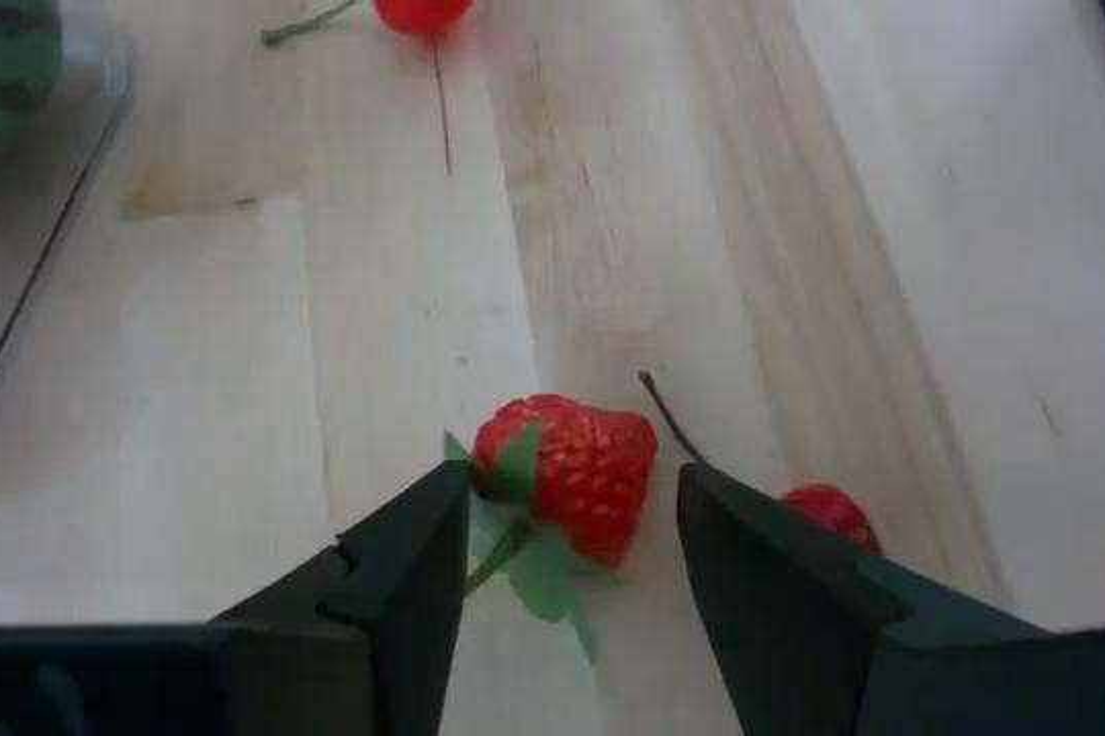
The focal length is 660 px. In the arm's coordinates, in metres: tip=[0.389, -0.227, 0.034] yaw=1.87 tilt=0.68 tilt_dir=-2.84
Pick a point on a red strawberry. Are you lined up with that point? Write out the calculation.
Red strawberry: at (598, 442)
Where the gripper would land if lowered vertically: (576, 490)
Offset right in the picture ≈ 0.004 m
Offset up in the picture ≈ 0.008 m
Picture right, in the arm's axes = (cos(yaw), sin(yaw)) = (cos(1.87), sin(1.87)) = (-0.295, 0.956)
Picture up, in the arm's axes = (-sin(yaw), cos(yaw)) = (-0.956, -0.295)
Move = offset right · picture right + offset up · picture up = 0.004 · (-0.295, 0.956) + 0.008 · (-0.956, -0.295) = (-0.009, 0.001) m
Target = tip + move = (0.389, -0.227) + (-0.009, 0.001) = (0.380, -0.226) m
Distance to move = √((-0.009)² + 0.001²) = 0.009 m
Lined up (within 0.02 m)? 0.009 < 0.02, so yes
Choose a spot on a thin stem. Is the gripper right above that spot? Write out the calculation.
Thin stem: at (647, 379)
Where the gripper would land if lowered vertically: (576, 490)
Offset right in the picture ≈ 0.016 m
Offset up in the picture ≈ 0.025 m
Picture right, in the arm's axes = (cos(yaw), sin(yaw)) = (cos(1.87), sin(1.87)) = (-0.295, 0.956)
Picture up, in the arm's axes = (-sin(yaw), cos(yaw)) = (-0.956, -0.295)
Move = offset right · picture right + offset up · picture up = 0.016 · (-0.295, 0.956) + 0.025 · (-0.956, -0.295) = (-0.029, 0.008) m
Target = tip + move = (0.389, -0.227) + (-0.029, 0.008) = (0.360, -0.219) m
Distance to move = √((-0.029)² + 0.008²) = 0.030 m
Lined up (within 0.02 m)? 0.030 ≥ 0.02, so no
